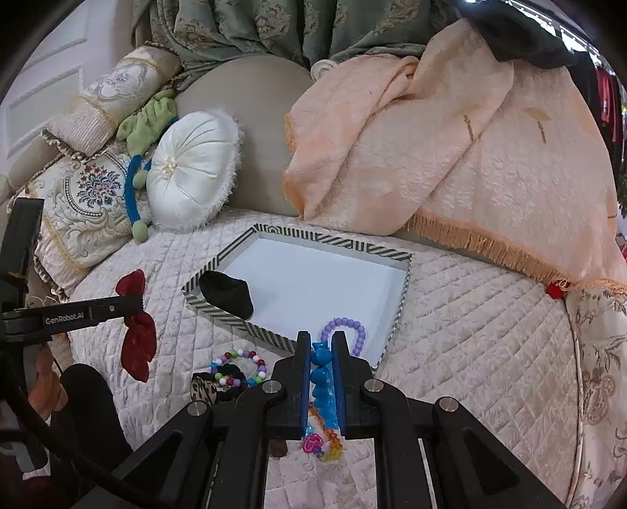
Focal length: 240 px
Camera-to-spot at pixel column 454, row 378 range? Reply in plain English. The camera is 251mm from the spot at pixel column 454, row 378.
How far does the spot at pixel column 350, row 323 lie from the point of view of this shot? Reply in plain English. Approximately 326mm.
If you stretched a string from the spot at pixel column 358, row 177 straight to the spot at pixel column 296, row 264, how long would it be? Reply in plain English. I'd say 226mm.
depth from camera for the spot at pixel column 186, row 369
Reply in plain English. 282mm from the camera.
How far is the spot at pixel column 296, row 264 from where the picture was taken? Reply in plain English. 442mm, roughly.
